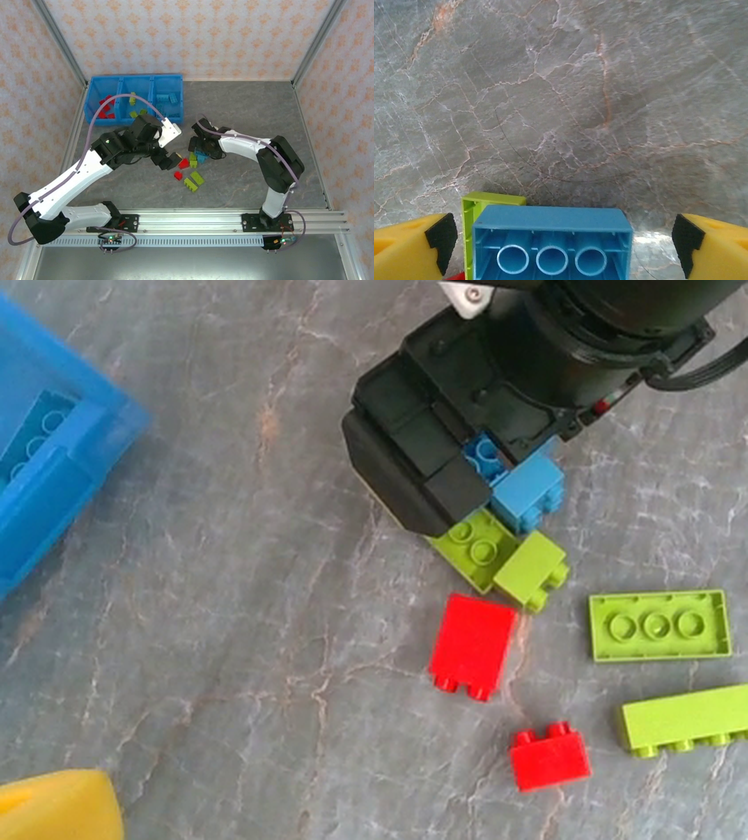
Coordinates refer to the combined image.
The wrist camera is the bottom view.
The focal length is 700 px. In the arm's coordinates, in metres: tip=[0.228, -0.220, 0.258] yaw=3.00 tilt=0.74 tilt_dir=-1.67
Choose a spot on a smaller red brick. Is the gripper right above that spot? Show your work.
Smaller red brick: pixel (550, 757)
Going straight down, the gripper lands at: (489, 768)
Error right in the image ≈ 0.027 m
Error up in the image ≈ 0.005 m
Image right, in the arm's axes = (cos(yaw), sin(yaw)) = (cos(3.00), sin(3.00)) = (-0.990, 0.141)
Image up, in the arm's axes = (-sin(yaw), cos(yaw)) = (-0.141, -0.990)
Move = error right × image right + error up × image up = 0.027 × (-0.990, 0.141) + 0.005 × (-0.141, -0.990) = (-0.027, -0.001) m
New position = tip + move = (0.228, -0.220) + (-0.027, -0.001) = (0.201, -0.221) m
Distance to move = √((-0.027)² + (-0.001)²) = 0.027 m
Lined up (within 0.02 m)? 0.027 ≥ 0.02, so no
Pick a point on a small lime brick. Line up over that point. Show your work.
Small lime brick: pixel (474, 545)
Going straight down, the gripper lands at: (489, 768)
Error right in the image ≈ -0.005 m
Error up in the image ≈ 0.106 m
Image right, in the arm's axes = (cos(yaw), sin(yaw)) = (cos(3.00), sin(3.00)) = (-0.990, 0.141)
Image up, in the arm's axes = (-sin(yaw), cos(yaw)) = (-0.141, -0.990)
Move = error right × image right + error up × image up = -0.005 × (-0.990, 0.141) + 0.106 × (-0.141, -0.990) = (-0.010, -0.106) m
New position = tip + move = (0.228, -0.220) + (-0.010, -0.106) = (0.218, -0.326) m
Distance to move = √((-0.010)² + (-0.106)²) = 0.106 m
Lined up before moving (within 0.02 m)? 0.106 ≥ 0.02, so no
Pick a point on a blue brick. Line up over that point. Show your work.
Blue brick: pixel (527, 486)
Going straight down, the gripper lands at: (489, 768)
Error right in the image ≈ 0.021 m
Error up in the image ≈ 0.129 m
Image right, in the arm's axes = (cos(yaw), sin(yaw)) = (cos(3.00), sin(3.00)) = (-0.990, 0.141)
Image up, in the arm's axes = (-sin(yaw), cos(yaw)) = (-0.141, -0.990)
Move = error right × image right + error up × image up = 0.021 × (-0.990, 0.141) + 0.129 × (-0.141, -0.990) = (-0.039, -0.125) m
New position = tip + move = (0.228, -0.220) + (-0.039, -0.125) = (0.189, -0.345) m
Distance to move = √((-0.039)² + (-0.125)²) = 0.131 m
Lined up before moving (within 0.02 m)? 0.131 ≥ 0.02, so no
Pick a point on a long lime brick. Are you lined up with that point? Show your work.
Long lime brick: pixel (699, 718)
Going straight down, the gripper lands at: (489, 768)
Error right in the image ≈ 0.091 m
Error up in the image ≈ 0.020 m
Image right, in the arm's axes = (cos(yaw), sin(yaw)) = (cos(3.00), sin(3.00)) = (-0.990, 0.141)
Image up, in the arm's axes = (-sin(yaw), cos(yaw)) = (-0.141, -0.990)
Move = error right × image right + error up × image up = 0.091 × (-0.990, 0.141) + 0.020 × (-0.141, -0.990) = (-0.093, -0.007) m
New position = tip + move = (0.228, -0.220) + (-0.093, -0.007) = (0.135, -0.227) m
Distance to move = √((-0.093)² + (-0.007)²) = 0.093 m
Lined up (within 0.02 m)? 0.093 ≥ 0.02, so no
